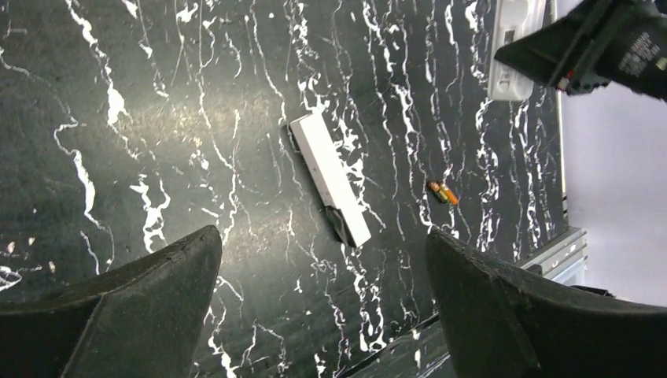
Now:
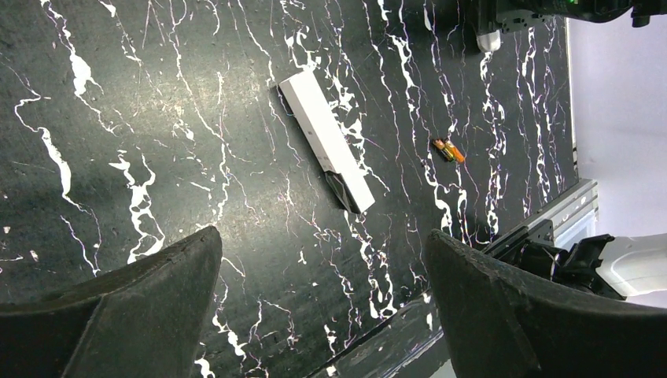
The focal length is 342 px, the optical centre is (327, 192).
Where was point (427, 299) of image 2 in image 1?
[416, 335]
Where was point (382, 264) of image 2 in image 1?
[374, 297]
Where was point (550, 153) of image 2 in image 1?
[541, 201]
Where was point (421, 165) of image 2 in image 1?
[416, 205]
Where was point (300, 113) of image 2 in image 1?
[307, 151]
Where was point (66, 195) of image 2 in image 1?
[88, 213]
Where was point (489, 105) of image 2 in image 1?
[483, 153]
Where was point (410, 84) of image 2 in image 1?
[410, 130]
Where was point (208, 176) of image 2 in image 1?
[217, 203]
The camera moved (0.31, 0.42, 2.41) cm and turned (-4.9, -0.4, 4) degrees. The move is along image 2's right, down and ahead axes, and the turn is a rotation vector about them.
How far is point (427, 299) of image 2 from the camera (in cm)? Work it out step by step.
Match in image 1: (416, 335)
Lens distortion: small
With the camera's turn undone = (416, 335) rotated by (4.9, 0.4, -4) degrees = (424, 296)
Disparity in x = 424 - 427 = -3 px, too small to triangulate
Estimated depth ≈ 47.4 cm
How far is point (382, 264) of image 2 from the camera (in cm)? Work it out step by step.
Match in image 1: (374, 297)
Lens distortion: small
With the camera's turn undone = (374, 297) rotated by (4.9, 0.4, -4) degrees = (381, 262)
Disparity in y = 262 - 264 = -2 px, too small to triangulate
Estimated depth ≈ 41.8 cm
